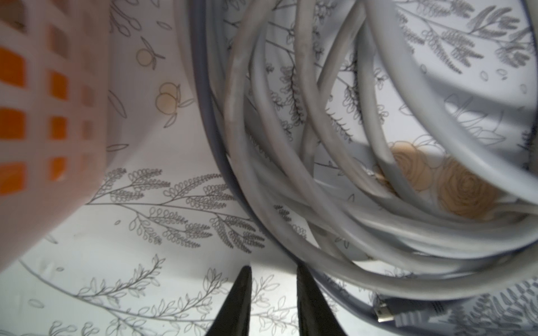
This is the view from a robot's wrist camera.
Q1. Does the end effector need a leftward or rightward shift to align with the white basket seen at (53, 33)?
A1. I'd say left.

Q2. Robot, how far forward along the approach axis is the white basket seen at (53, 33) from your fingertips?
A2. That'd be 0.2 in.

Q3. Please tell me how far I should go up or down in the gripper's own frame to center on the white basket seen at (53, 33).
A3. The gripper should go 3.8 in up.

